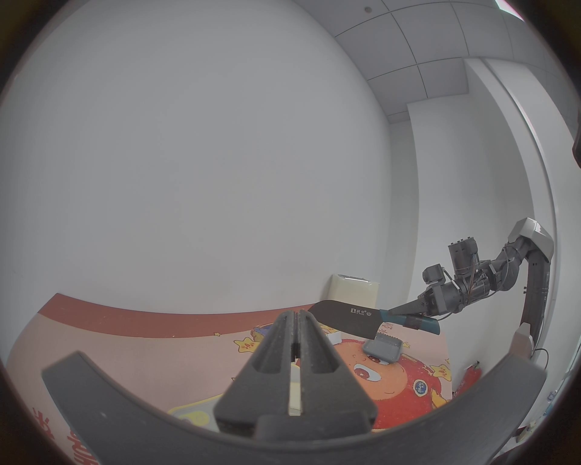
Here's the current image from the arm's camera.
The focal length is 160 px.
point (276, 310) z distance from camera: 56.5 cm
